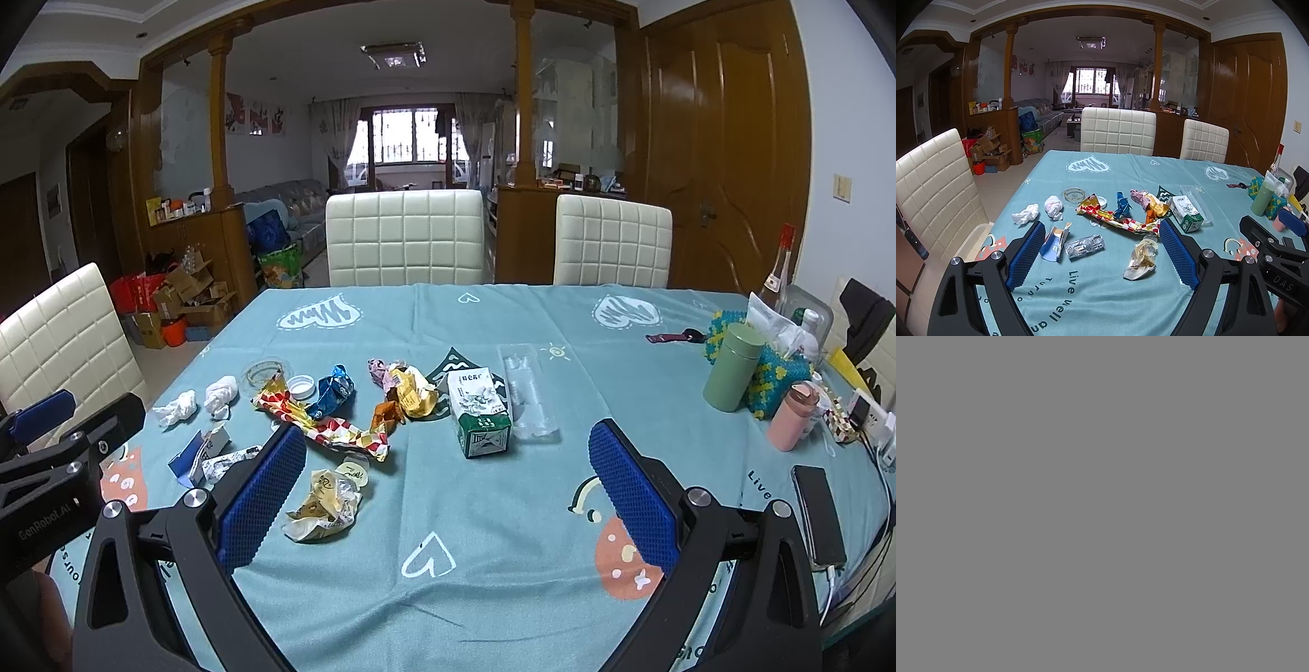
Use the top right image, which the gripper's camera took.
Q1. What's the range from the camera to the teal tablecloth @ (x=1102, y=294)?
A1. The teal tablecloth @ (x=1102, y=294) sits about 20.4cm away.

Q2. Please compare the green-white box @ (x=1187, y=214) and the crumpled gold wrapper @ (x=1141, y=260) and say which is nearer to the camera.
A2. The crumpled gold wrapper is in front.

Q3. Guess how far the blue wrapper @ (x=1123, y=207) is from the lens.
A3. It's 35.4cm away.

